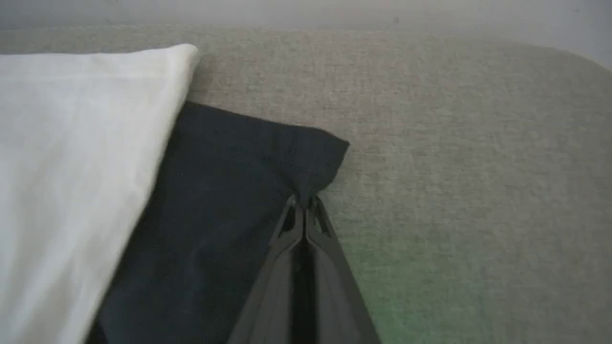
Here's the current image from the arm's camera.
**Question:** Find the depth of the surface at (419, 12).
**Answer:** 219 mm

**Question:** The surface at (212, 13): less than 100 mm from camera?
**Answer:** no

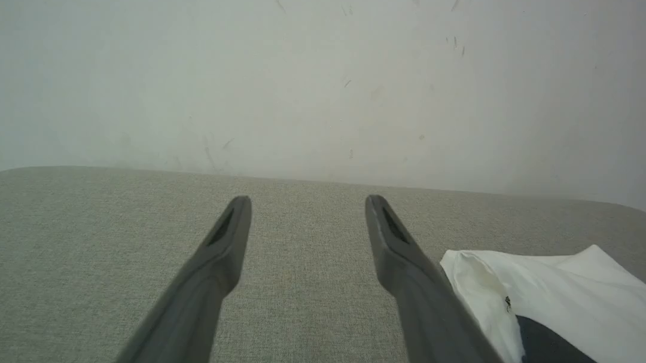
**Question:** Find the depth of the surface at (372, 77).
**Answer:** 490 mm

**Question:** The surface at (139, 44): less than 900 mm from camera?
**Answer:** yes

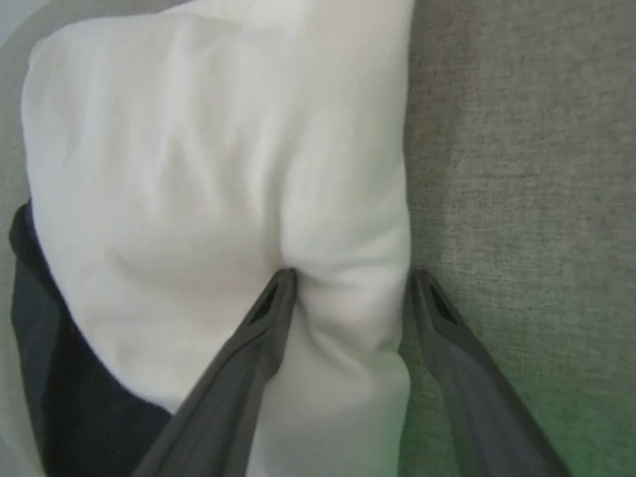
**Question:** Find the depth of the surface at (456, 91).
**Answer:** 103 mm

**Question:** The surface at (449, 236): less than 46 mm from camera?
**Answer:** no

